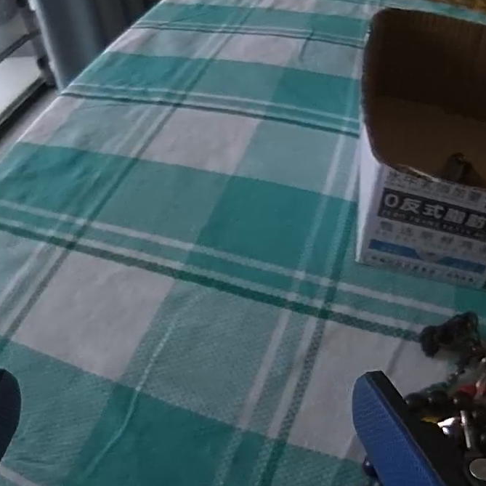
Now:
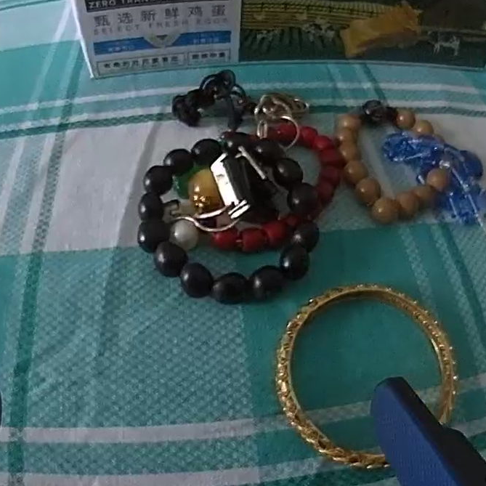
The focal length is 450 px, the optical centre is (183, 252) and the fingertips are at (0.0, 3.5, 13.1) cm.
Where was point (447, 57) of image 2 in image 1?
out of view
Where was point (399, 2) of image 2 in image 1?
out of view
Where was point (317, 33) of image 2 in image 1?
out of view
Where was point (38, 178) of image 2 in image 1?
[294, 365]
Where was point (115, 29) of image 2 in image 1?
[395, 236]
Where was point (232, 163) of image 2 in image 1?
[452, 425]
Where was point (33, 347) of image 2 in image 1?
out of view
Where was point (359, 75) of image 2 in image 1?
out of view
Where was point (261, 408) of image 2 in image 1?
out of view
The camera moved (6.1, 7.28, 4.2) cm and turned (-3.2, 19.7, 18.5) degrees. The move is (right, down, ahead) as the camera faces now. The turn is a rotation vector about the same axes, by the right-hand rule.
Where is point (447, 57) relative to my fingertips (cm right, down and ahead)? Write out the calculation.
Match in image 1: out of view, so can't triangulate
Depth by eye ≈ 24.3 cm
Right of the camera ≈ 17.7 cm
Down from the camera ≈ -13.0 cm
Offset = (right, down, depth) − fingertips = (17.7, -13.0, 24.3) − (0.0, 3.5, 13.1) = (17.7, -16.5, 11.2) cm
Between the fingers? no
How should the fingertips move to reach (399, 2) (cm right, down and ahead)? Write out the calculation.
Match in image 1: out of view, so can't triangulate
Depth by eye ≈ 21.0 cm
Right of the camera ≈ 12.5 cm
Down from the camera ≈ -14.5 cm
Offset = (right, down, depth) − fingertips = (12.5, -14.5, 21.0) − (0.0, 3.5, 13.1) = (12.5, -18.0, 7.9) cm
Between the fingers? no
